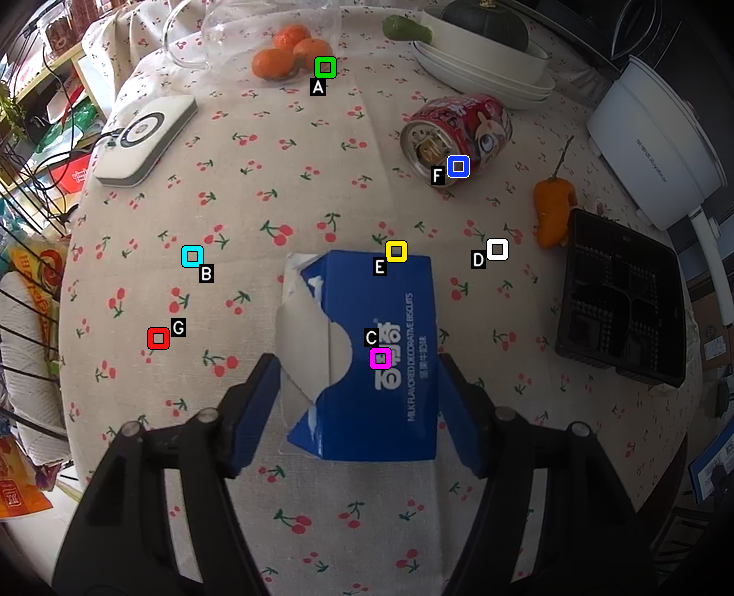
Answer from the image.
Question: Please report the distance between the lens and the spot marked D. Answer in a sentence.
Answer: The distance from the camera to the spot marked D comes out to 16.5 cm.

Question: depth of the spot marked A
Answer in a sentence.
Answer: The camera sees the spot marked A at a depth of 21.1 cm.

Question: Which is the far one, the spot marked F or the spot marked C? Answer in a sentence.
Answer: Between the spot marked F and the spot marked C, the one lying at greater depth is the spot marked F.

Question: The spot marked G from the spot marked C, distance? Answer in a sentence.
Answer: The 3D distance between the spot marked G and the spot marked C comes to 11.3 cm.

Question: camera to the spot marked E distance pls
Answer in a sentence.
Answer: From the look of it, the spot marked E is 15.3 cm from the camera.

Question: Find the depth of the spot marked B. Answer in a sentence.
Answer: The spot marked B appears at a camera distance of 13.7 cm.

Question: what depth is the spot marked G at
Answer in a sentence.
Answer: In this image, the depth of the spot marked G is roughly 12.0 cm.

